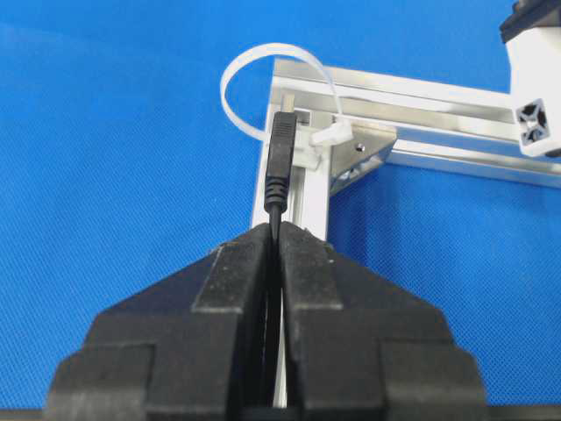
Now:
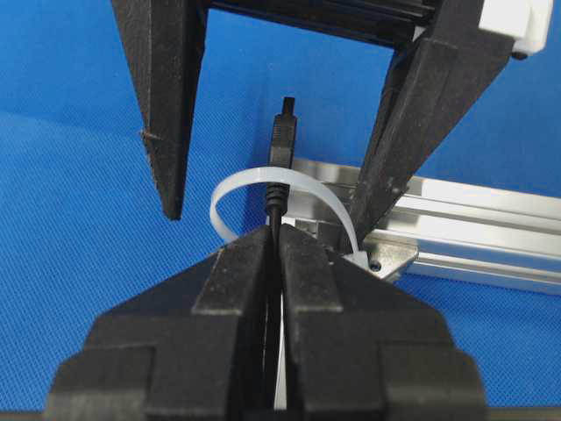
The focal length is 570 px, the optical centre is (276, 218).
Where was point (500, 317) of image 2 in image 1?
[469, 200]
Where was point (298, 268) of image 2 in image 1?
on the gripper
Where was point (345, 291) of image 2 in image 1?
on the gripper
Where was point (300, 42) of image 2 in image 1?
out of view
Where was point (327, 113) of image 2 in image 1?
[320, 34]
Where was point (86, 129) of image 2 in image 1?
[105, 47]
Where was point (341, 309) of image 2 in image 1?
on the gripper
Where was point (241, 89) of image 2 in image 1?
[243, 14]
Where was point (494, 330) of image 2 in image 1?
[464, 210]
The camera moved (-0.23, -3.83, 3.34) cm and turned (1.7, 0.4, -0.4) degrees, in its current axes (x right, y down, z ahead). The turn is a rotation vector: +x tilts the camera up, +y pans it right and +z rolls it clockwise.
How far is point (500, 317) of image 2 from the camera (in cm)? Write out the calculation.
Same point in image 1: (469, 200)
Lens distortion: small
Corrected for the turn = (469, 200) rotated by (-1.7, -0.4, 0.4) degrees = (465, 218)
Shift in y = 218 - 317 = -99 px
Pixels from centre = 218 - 218 = 0 px
Depth = (focal length * move down - pixels from centre * move ahead) / shift = (570 * (-3.83) - 0 * 3.34) / (-99) = (-2183.1 - 0) / (-99) = -2183.1 / (-99) = 22.1 cm
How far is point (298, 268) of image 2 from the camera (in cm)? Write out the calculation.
Same point in image 1: it moves with the camera, so can't triangulate
Estimated depth ≈ 11.5 cm
